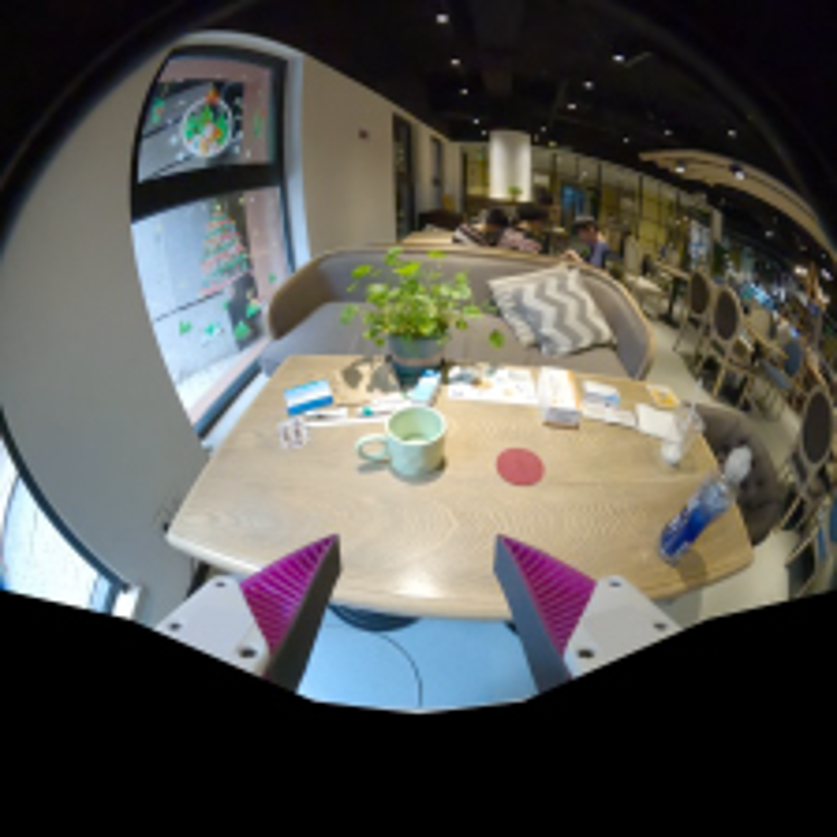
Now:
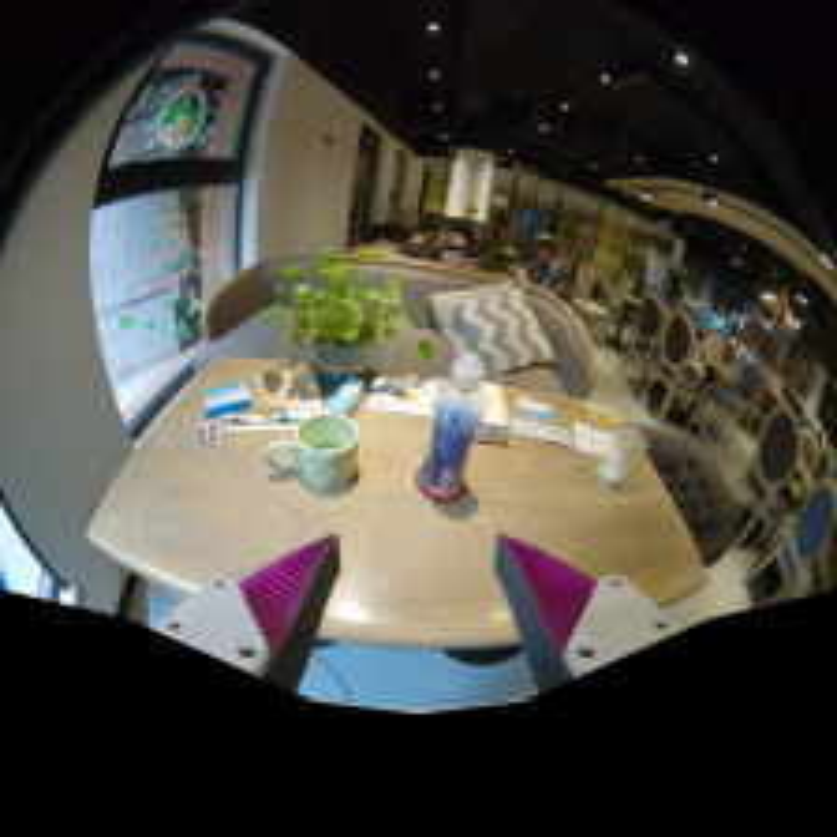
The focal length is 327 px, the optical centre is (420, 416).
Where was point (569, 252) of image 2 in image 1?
[615, 226]
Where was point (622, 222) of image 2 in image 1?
[661, 195]
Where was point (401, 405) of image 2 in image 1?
[478, 393]
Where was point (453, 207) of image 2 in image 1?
[497, 189]
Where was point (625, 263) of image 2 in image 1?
[670, 236]
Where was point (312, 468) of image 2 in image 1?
[402, 458]
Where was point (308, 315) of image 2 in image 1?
[382, 313]
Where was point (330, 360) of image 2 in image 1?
[407, 354]
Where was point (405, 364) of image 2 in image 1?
[472, 352]
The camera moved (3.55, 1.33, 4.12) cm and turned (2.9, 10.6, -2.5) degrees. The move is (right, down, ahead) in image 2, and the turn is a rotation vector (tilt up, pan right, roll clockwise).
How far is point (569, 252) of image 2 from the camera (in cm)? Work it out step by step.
Same point in image 1: (615, 226)
Lens distortion: too large to triangulate
Depth ~ 555.1 cm
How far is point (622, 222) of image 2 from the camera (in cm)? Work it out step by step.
Same point in image 1: (661, 195)
Lens distortion: too large to triangulate
Depth ~ 491.3 cm
